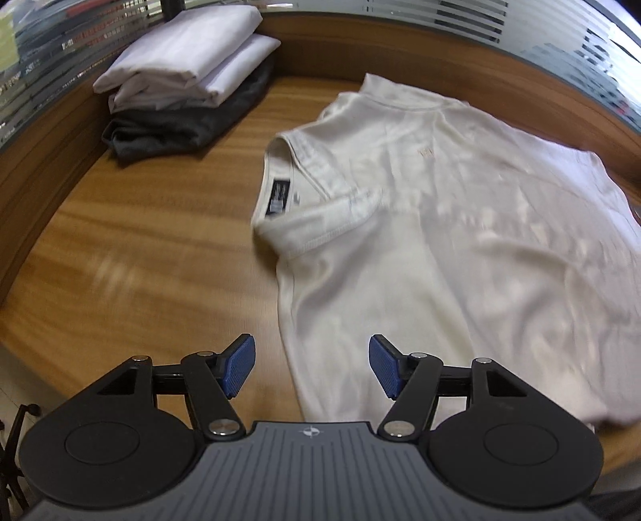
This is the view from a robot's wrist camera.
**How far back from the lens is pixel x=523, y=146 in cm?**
38.6 cm

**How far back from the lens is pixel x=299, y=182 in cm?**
31.5 cm

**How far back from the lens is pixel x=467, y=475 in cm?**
4.4 cm

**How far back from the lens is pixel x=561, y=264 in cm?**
26.0 cm

